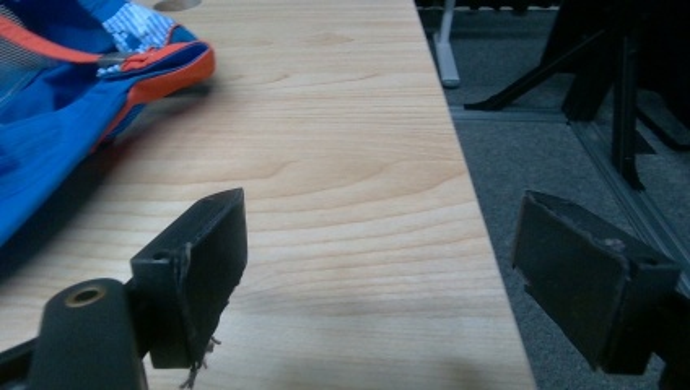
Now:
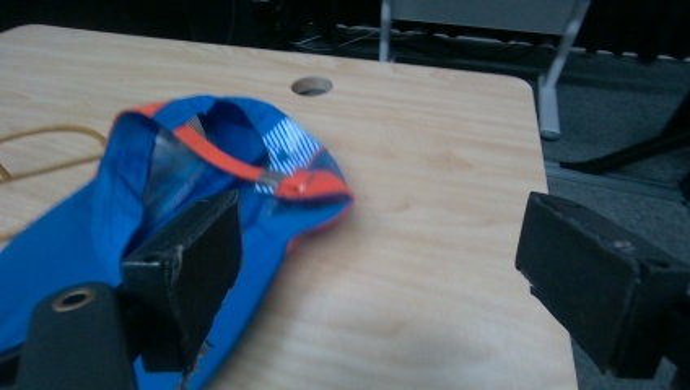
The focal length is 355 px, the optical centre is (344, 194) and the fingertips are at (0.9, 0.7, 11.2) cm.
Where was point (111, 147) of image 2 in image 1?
out of view
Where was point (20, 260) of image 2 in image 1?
out of view
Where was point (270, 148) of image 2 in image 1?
[115, 33]
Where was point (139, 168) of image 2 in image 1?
out of view
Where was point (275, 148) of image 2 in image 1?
[121, 32]
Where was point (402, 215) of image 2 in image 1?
[281, 83]
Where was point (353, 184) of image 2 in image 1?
[225, 68]
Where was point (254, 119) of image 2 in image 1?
[90, 6]
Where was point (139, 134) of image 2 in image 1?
out of view
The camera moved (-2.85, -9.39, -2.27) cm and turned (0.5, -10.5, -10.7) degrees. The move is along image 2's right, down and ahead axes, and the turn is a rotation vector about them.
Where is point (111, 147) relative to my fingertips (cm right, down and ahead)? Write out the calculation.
Same point in image 1: out of view, so can't triangulate
Depth ≈ 26.7 cm
Right of the camera ≈ -17.7 cm
Down from the camera ≈ -3.6 cm
From the fingertips = (right, down, depth) - fingertips = (-17.7, -3.6, 26.7) - (0.9, 0.7, 11.2) = (-18.6, -4.3, 15.5) cm
Would closing now pinch that exact spot? no
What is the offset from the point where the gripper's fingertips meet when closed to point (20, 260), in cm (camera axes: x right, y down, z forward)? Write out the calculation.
Same point in image 1: out of view, so can't triangulate
Depth ≈ 23.9 cm
Right of the camera ≈ -22.0 cm
Down from the camera ≈ 4.5 cm
From the fingertips = (right, down, depth) - fingertips = (-22.0, 4.5, 23.9) - (0.9, 0.7, 11.2) = (-22.9, 3.8, 12.7) cm
Would closing now pinch that exact spot? no
